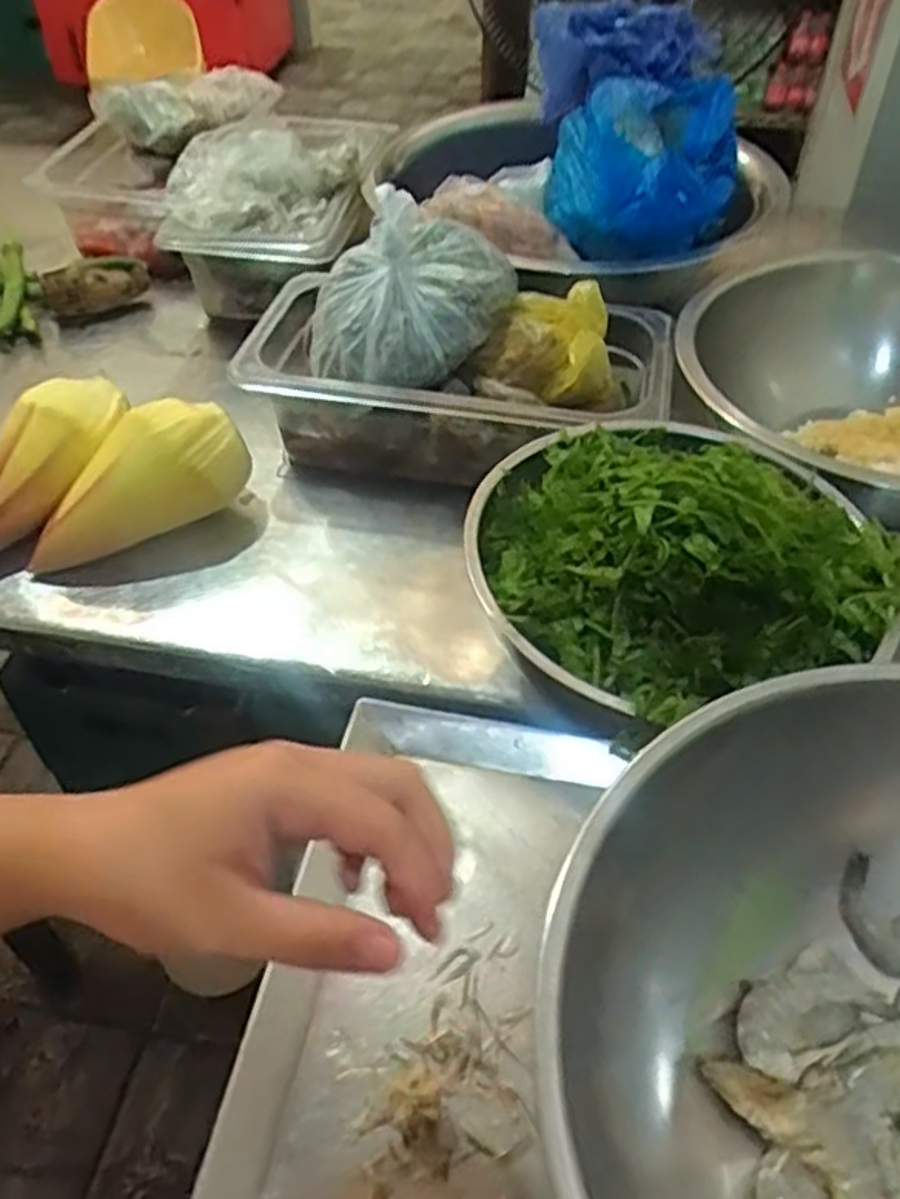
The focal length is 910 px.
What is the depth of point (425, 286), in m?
0.649
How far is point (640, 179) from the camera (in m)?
0.740
